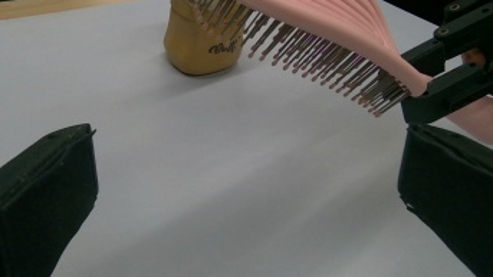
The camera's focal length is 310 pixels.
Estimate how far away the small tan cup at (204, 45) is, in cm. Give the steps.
Actual size ≈ 7.8 cm
Opposite edges: (170, 14), (227, 66)
Size in the image = √((227 - 170)² + (66 - 14)²) = 77 px
Depth = focal length × actual size / size in the image = 310 × 7.8 / 77 = 31.4 cm
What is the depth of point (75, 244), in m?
0.186
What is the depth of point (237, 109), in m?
0.298
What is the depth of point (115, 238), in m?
0.192
